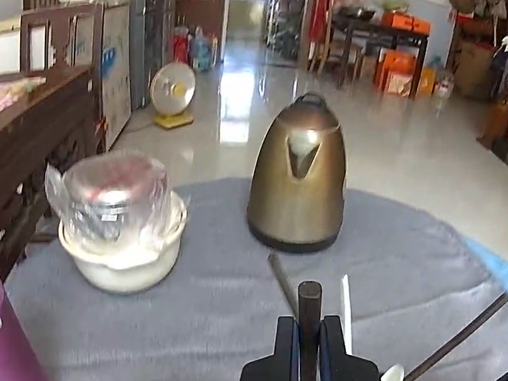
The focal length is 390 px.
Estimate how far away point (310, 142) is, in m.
0.530
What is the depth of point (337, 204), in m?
0.606
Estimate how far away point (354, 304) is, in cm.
53.8
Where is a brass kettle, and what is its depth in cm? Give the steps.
Position in the image: (297, 186)
Opposite edges: (290, 252), (310, 93)
Span in pixels = √((310 - 290)² + (252 - 93)²) = 160 px
Physical span ≈ 24.4 cm
Distance from the camera = focal length × physical span / span in pixels = 390 × 24.4 / 160 = 59.5 cm
